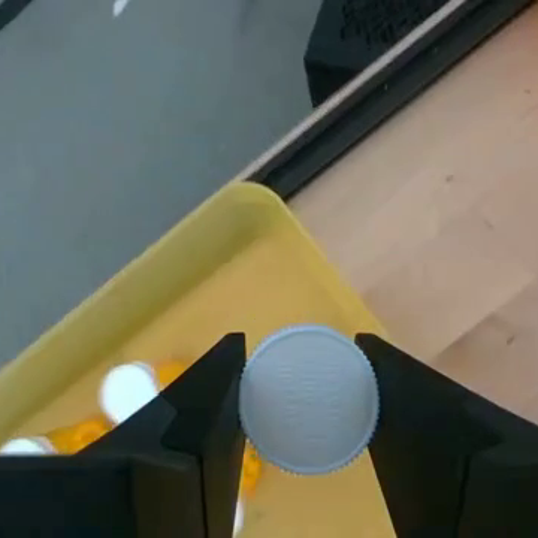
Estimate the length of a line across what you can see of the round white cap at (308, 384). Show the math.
Physical size ≈ 2.6 cm
Edge pixels: (308, 326), (308, 472)
Size in the image = 472 − 326 = 146 px
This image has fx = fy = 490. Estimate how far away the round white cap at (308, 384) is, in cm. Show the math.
Depth = focal length × physical size ÷ size in the image = 490 × 2.6 ÷ 146 = 8.7 cm
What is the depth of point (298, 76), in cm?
113.2
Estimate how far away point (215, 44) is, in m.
1.178
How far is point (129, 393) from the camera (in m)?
0.206
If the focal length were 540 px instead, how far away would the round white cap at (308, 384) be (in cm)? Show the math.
Depth = focal length × physical size ÷ size in the image = 540 × 2.6 ÷ 146 = 9.6 cm
